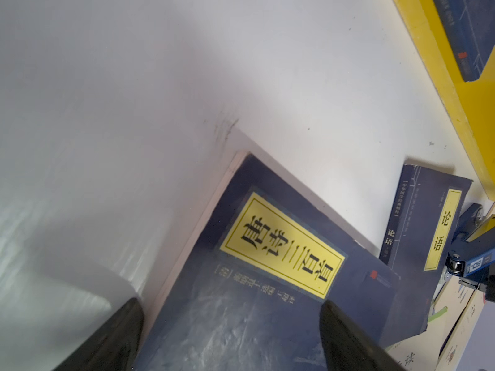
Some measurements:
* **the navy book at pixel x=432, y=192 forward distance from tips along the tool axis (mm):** 126
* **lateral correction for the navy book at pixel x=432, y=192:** right
